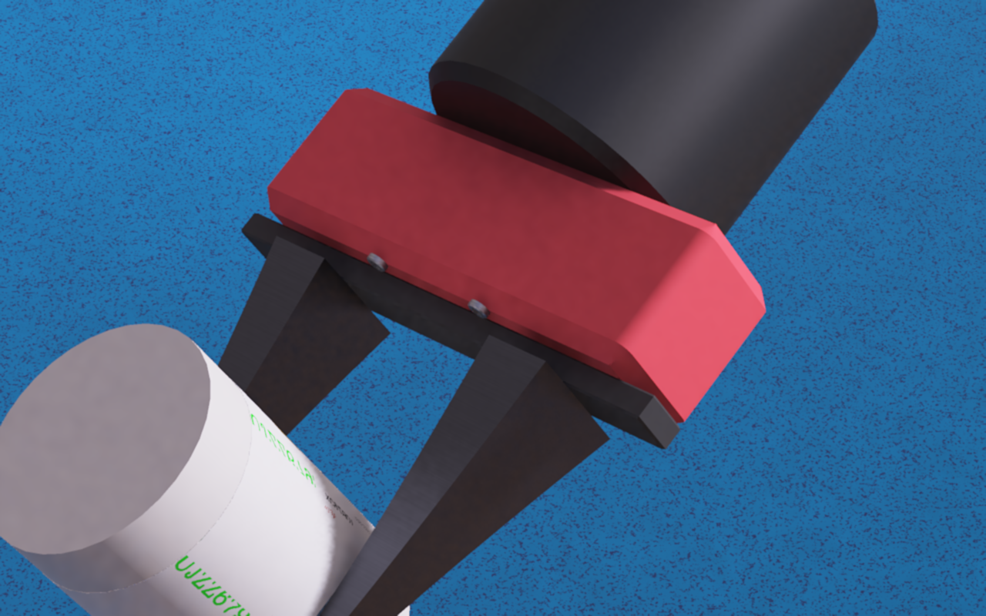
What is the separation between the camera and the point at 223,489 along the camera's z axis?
558 mm

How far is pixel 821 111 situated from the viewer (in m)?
2.999

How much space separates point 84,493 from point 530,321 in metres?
0.099

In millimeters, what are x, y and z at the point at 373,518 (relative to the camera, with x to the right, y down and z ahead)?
(-101, 179, 2445)

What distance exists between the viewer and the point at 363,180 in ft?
2.096

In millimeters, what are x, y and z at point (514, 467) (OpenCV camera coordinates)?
(4, 33, 588)

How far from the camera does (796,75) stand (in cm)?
61.7

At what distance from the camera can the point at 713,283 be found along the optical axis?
58.3 cm

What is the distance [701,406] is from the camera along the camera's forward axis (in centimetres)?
259.0

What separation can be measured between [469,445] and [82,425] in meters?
0.078

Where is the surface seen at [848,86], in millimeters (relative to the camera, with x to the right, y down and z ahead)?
(376, -234, 3040)

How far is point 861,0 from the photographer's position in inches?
24.58

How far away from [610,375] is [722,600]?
1.825 metres

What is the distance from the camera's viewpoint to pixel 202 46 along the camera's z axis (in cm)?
304.0

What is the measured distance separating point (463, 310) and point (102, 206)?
7.271 ft

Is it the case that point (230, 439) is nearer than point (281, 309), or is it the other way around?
point (230, 439)

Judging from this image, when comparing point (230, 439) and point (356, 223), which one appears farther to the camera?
point (356, 223)

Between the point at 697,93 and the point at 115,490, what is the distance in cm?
14.9

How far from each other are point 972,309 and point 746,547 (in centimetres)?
42.8

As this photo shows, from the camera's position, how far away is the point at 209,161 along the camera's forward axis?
286.7 centimetres
